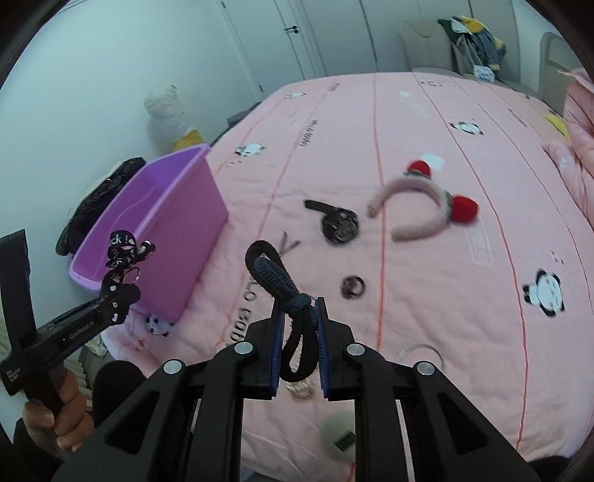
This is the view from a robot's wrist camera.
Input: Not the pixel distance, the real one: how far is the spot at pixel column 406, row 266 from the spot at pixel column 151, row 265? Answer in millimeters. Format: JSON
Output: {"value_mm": 412}
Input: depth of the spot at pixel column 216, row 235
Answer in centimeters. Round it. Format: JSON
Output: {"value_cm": 50}
